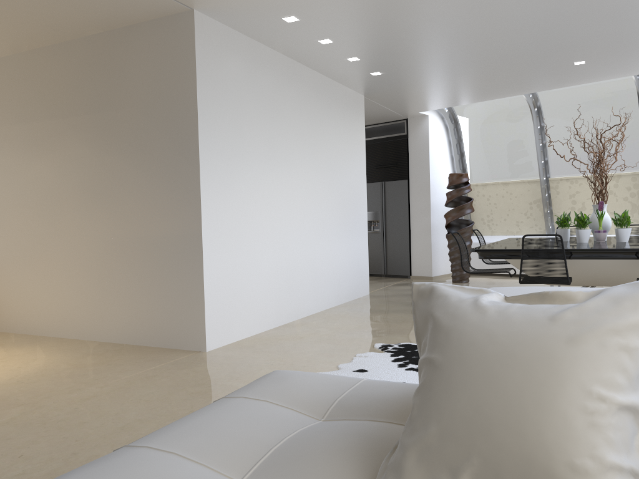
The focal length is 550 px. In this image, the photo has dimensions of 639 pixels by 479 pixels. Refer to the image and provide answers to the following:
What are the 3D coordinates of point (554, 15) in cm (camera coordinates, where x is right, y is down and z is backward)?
(214, -204, -503)

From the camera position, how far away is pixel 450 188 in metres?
9.38

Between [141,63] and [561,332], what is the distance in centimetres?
471

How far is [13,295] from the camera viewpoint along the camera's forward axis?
5.85 m

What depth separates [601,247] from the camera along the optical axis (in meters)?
5.34

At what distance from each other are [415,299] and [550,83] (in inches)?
286

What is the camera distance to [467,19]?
16.6ft

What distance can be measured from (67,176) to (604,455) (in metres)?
5.45

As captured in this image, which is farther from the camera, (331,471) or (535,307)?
(331,471)

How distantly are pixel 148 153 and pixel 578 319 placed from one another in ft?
14.6

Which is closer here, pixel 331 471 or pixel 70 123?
pixel 331 471

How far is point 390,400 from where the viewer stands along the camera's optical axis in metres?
1.83

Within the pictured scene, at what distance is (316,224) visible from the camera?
663 cm

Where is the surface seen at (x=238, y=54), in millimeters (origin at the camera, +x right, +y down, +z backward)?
(-767, -1742, -5210)

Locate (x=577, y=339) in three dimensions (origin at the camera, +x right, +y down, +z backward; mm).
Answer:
(481, 187, -1031)

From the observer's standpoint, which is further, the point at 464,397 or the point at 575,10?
the point at 575,10

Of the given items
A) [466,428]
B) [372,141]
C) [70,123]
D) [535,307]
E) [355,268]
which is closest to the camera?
[466,428]

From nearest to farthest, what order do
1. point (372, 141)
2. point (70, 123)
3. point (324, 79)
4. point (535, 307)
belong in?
point (535, 307) → point (70, 123) → point (324, 79) → point (372, 141)

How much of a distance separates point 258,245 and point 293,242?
721mm

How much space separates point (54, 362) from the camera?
179 inches

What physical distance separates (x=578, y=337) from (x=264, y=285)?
4662mm

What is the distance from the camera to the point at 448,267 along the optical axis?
33.6 feet

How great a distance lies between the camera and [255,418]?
1.71 meters
